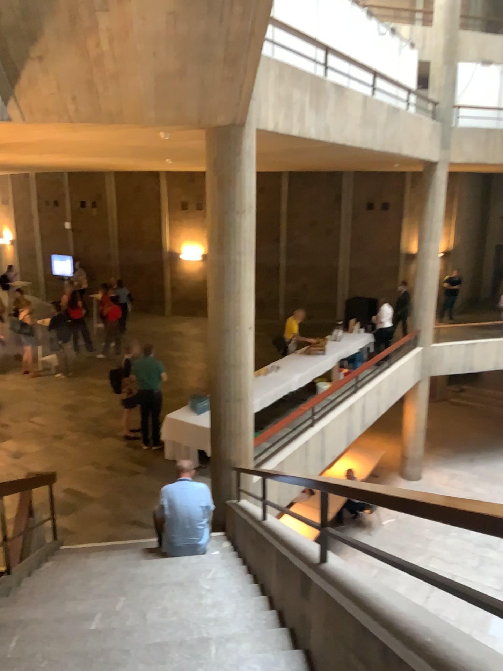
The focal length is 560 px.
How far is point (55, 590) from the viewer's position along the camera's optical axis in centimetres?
418

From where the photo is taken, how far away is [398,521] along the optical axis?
7.74 feet

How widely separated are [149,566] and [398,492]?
142 inches

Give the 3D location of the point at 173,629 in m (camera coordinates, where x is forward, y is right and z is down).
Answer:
(3.19, -0.44, 1.71)

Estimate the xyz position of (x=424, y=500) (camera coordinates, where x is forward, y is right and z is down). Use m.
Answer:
(1.54, 0.48, 0.47)

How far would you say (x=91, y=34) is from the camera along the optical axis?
4.32m

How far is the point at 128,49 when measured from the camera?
4.47 meters

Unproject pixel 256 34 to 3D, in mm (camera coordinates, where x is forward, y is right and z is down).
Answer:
(4496, 50, -2351)

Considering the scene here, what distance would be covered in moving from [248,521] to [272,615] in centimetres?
114

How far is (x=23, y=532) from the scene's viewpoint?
15.8 feet

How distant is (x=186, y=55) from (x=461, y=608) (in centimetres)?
430

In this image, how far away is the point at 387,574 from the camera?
231cm

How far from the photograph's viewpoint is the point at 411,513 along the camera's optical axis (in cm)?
160

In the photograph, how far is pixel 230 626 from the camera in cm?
319

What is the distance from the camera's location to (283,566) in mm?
3279
